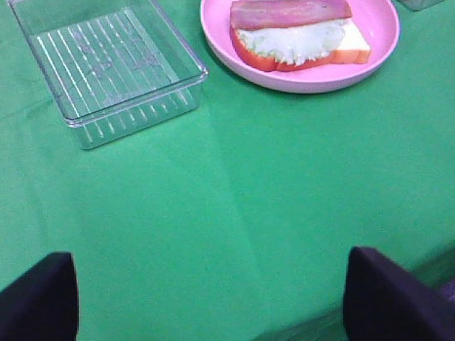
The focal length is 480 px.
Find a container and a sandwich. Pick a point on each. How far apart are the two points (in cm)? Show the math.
Container: at (121, 71), depth ≈ 49.9 cm
Sandwich: at (285, 29), depth ≈ 50.4 cm
Offset in the image plane ≈ 17.7 cm
Depth offset = 50.4 - 49.9 = 0.5 cm
Distance = sqrt(offset in the image plane^2 + depth offset^2) = sqrt(17.7^2 + 0.5^2) = 17.7 cm
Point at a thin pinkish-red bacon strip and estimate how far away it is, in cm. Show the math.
Pixel: (251, 15)
Edge pixels: (230, 15), (350, 9)
Span in pixels = sqrt((350 - 230)^2 + (15 - 9)^2) = 120 px
Real span ≈ 12.8 cm
Depth = focal length * real span / span in pixels = 480 * 12.8 / 120 = 51.2 cm
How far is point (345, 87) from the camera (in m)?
0.495
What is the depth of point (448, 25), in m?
0.557
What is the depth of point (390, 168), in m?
0.439
